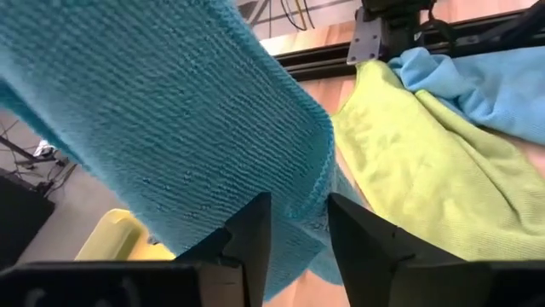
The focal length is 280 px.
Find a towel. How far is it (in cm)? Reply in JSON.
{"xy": [145, 81], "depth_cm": 8.1}
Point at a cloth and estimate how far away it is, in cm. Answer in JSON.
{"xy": [487, 86], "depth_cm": 33.2}
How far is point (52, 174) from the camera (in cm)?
251.2
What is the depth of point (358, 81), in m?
0.438
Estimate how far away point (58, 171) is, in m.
2.506
